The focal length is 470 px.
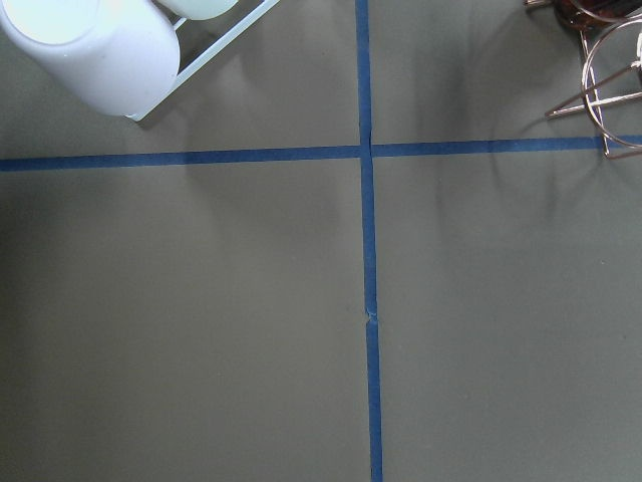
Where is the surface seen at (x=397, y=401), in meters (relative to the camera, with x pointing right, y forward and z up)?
(0.063, 0.385, -0.131)

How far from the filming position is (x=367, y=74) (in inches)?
14.65

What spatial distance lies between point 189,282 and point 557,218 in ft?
0.996

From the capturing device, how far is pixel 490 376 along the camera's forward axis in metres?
0.383

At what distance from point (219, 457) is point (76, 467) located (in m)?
0.121

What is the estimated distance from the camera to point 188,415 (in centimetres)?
38.7

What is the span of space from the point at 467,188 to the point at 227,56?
220 mm

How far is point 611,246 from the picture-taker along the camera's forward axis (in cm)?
37.7

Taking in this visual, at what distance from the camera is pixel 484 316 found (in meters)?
0.381

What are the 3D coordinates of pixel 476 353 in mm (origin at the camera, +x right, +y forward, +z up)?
(128, 382, -91)

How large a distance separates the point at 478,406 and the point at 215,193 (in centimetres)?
27.8

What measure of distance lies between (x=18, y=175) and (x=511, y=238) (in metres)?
0.404

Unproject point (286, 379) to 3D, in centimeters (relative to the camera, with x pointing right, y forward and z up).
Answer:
(-2.9, 38.5, -11.2)

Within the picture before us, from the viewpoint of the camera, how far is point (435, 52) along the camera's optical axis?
37.1 cm

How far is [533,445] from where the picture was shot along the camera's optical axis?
0.386 m

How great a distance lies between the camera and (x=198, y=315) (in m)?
0.383

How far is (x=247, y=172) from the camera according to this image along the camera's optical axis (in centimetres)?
37.7

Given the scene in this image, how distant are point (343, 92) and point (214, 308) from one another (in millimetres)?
204
